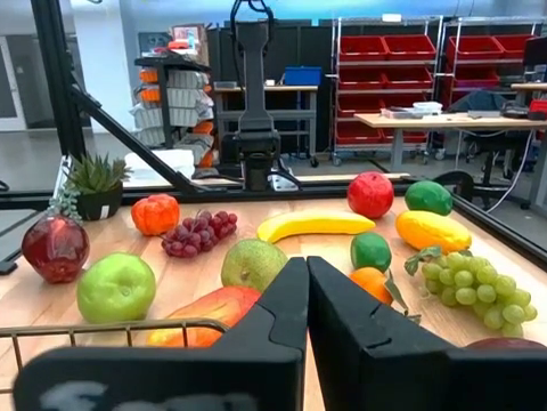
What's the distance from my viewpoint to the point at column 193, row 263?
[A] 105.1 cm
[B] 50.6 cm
B
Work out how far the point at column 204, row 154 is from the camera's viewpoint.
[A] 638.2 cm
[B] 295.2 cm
B
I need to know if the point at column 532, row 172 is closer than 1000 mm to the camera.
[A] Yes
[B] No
B
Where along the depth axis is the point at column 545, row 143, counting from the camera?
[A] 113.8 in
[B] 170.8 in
A
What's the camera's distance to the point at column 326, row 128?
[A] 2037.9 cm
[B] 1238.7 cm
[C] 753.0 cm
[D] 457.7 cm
D
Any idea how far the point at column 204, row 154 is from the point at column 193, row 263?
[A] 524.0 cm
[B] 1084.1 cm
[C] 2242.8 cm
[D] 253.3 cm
D
